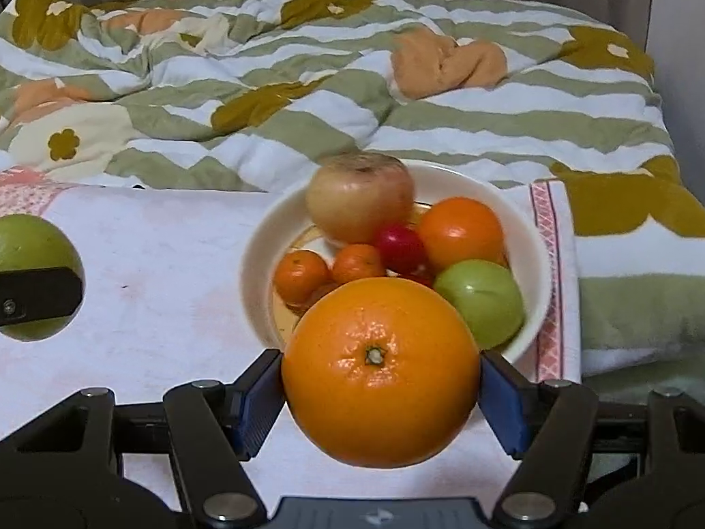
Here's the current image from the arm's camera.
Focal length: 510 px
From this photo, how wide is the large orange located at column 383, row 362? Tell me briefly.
4.9 cm or so.
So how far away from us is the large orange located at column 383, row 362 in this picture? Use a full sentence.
The camera is 11.5 cm from the large orange located at column 383, row 362.
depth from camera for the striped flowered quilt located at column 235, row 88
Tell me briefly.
I'd say 88.6 cm.
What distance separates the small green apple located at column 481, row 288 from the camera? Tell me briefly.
It's 27.2 cm away.
